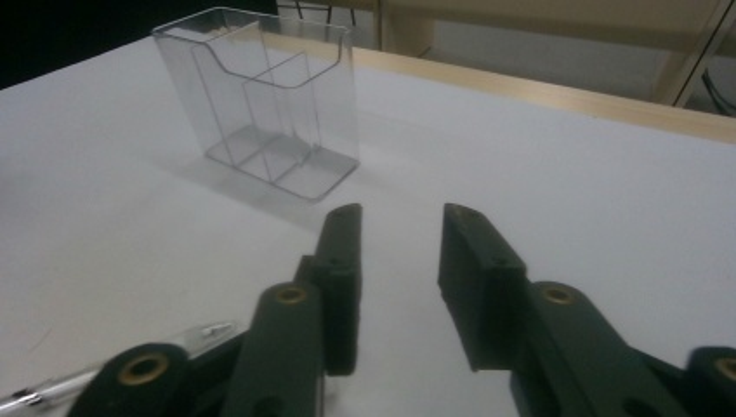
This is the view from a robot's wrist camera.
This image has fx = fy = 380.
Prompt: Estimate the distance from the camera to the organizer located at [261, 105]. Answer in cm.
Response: 24.1

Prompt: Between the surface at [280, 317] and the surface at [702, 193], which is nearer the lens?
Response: surface at [280, 317]

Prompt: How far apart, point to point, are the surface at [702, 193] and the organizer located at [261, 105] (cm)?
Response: 30.3

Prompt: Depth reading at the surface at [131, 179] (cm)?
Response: 29.9

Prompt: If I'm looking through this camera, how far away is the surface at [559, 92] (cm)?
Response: 41.5

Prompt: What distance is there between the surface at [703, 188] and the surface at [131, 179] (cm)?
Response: 42.5

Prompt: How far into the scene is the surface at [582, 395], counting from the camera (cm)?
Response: 4.9

